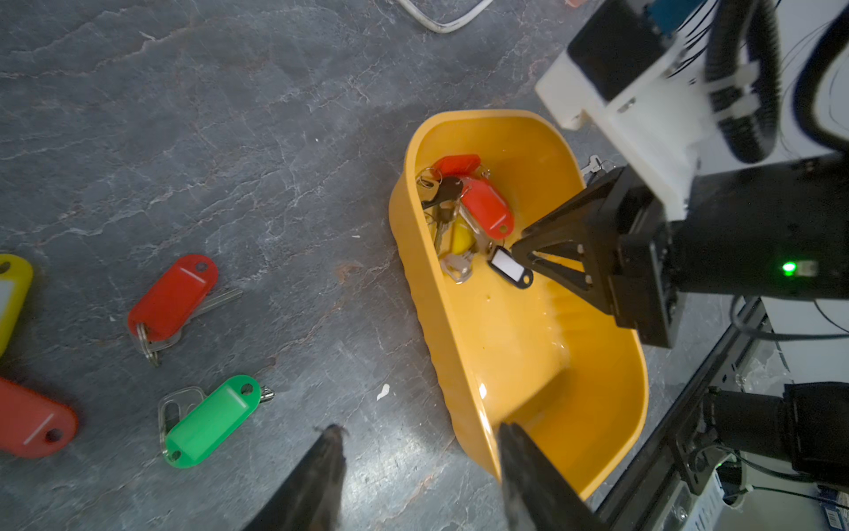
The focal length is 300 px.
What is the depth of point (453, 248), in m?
0.245
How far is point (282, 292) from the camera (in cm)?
19.0
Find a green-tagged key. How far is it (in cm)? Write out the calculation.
Position in the image: (228, 406)
Opposite edges: (197, 406), (227, 437)
Size in the image = √((227 - 197)² + (437 - 406)²) = 43 px
Real size ≈ 2.2 cm
Distance = focal length × real size / size in the image = 300 × 2.2 / 43 = 15.3 cm
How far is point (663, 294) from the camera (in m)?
0.141
